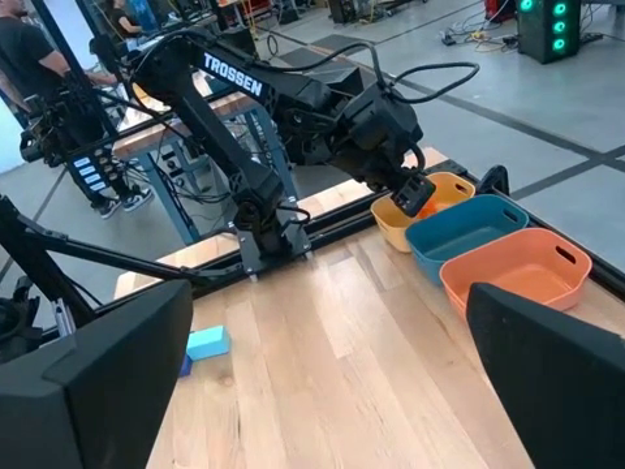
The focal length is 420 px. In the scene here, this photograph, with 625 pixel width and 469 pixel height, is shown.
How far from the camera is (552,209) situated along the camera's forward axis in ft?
6.37

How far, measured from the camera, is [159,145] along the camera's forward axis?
71.43 inches

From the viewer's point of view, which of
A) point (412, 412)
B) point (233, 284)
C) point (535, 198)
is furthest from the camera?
point (535, 198)

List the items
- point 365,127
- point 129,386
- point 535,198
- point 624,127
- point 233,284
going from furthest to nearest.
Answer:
point 624,127 > point 535,198 > point 233,284 > point 365,127 > point 129,386

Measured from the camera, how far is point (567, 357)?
0.08 m

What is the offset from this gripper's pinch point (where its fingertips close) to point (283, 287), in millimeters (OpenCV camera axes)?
(-55, 71, 597)

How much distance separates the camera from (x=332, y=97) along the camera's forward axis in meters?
0.56

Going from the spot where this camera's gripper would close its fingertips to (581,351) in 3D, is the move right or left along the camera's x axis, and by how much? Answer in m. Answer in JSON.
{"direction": "right", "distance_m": 0.041}

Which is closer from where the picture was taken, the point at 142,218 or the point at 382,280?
the point at 382,280

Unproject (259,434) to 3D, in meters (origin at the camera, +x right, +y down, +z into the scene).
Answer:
(-0.064, 0.239, 0.499)

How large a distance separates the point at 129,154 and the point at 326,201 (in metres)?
1.27

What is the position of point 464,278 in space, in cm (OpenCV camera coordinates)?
(19.9, 5.7, 56.6)

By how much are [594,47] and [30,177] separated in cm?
539.0

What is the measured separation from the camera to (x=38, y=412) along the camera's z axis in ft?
0.17

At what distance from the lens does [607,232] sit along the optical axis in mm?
1732

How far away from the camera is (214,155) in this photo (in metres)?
0.67

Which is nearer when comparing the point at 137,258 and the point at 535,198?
the point at 137,258

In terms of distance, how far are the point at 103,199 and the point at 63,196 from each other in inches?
34.89

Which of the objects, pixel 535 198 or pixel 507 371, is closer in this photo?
pixel 507 371

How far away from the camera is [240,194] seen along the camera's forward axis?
687 mm

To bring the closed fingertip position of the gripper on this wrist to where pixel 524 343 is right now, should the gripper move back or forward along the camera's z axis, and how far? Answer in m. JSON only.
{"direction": "back", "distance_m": 0.022}

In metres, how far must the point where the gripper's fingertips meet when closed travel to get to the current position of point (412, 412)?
0.42

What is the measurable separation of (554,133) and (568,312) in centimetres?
231.4

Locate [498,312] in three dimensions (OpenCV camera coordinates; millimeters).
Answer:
(41, 17, 96)

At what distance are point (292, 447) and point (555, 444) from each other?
17.72 inches

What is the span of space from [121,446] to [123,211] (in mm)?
3357

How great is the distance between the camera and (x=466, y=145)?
102.89 inches
